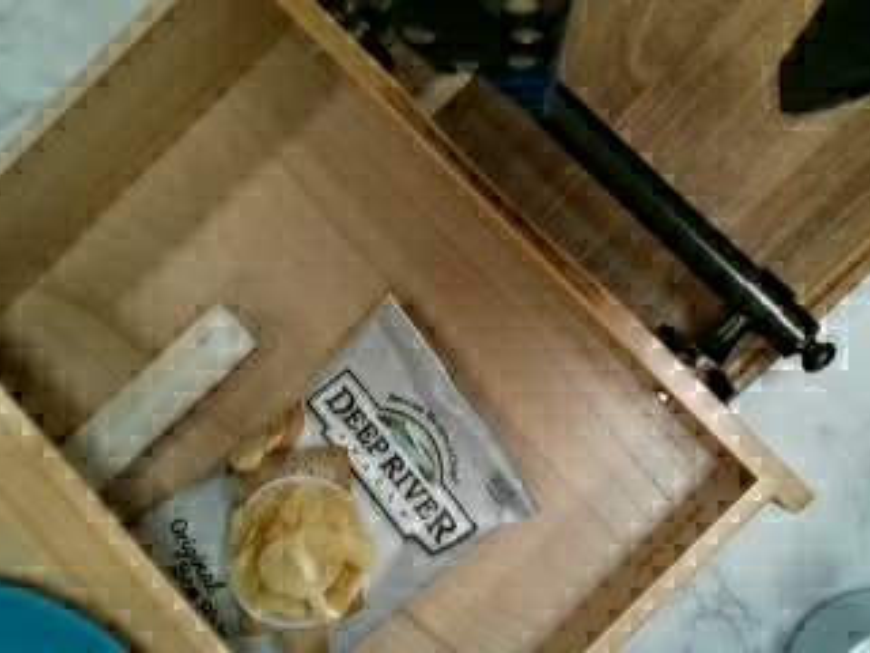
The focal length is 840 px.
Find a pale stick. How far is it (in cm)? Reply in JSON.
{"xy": [159, 395], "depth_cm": 41.5}
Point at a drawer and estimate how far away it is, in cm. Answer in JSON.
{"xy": [322, 191], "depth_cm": 45.3}
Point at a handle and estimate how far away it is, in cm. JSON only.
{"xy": [672, 232], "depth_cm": 37.8}
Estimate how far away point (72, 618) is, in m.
0.330
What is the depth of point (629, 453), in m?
0.425
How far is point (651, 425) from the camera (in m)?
0.426
